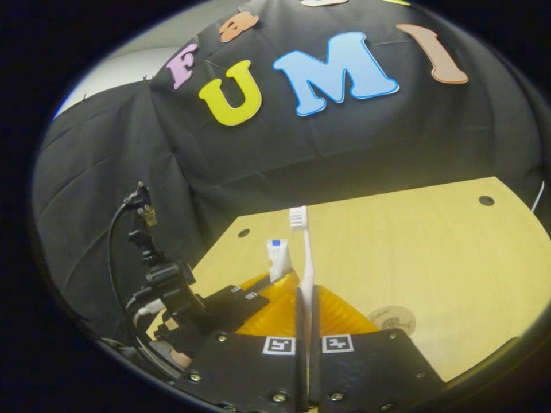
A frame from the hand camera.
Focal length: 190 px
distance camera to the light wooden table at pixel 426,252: 11.1 in
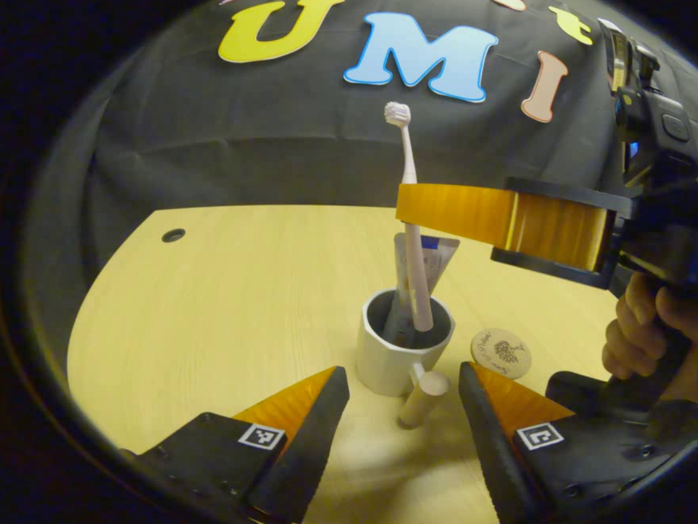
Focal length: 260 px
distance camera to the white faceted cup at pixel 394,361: 7.9 in
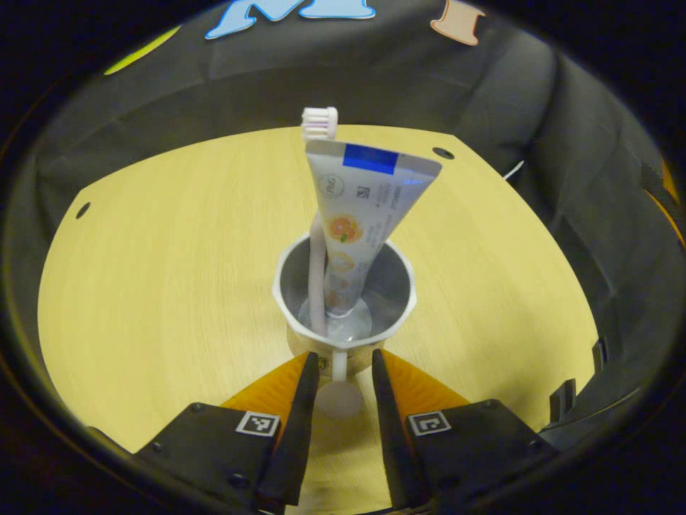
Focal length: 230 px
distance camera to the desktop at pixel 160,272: 9.1 in
